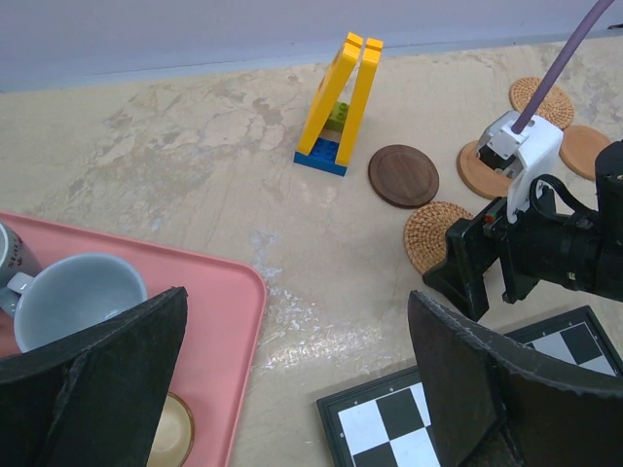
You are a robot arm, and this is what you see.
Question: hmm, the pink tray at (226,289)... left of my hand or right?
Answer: I'm going with left.

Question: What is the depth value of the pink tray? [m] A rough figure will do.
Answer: Looks like 0.38 metres.

